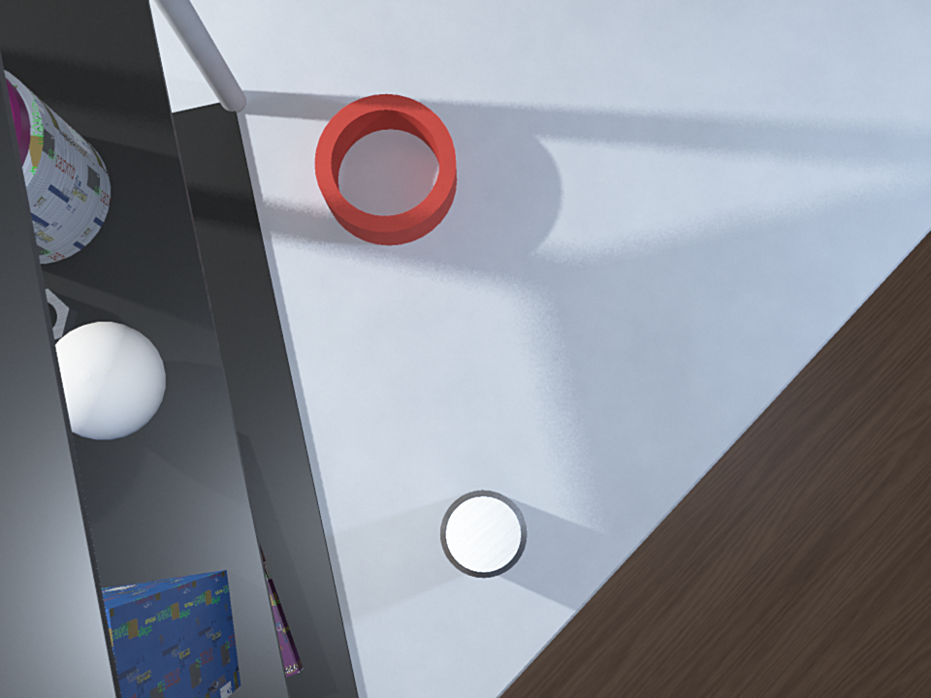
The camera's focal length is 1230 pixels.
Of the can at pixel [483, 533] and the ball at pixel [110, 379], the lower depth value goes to the ball.
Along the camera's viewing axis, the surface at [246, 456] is 879 mm out.
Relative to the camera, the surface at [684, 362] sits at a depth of 890 mm.
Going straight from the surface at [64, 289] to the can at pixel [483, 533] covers 284 mm.
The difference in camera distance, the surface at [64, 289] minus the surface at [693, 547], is -856 mm.
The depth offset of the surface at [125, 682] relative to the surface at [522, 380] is -472 mm.
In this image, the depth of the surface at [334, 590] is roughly 868 mm.
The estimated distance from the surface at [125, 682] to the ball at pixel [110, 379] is 184 mm.
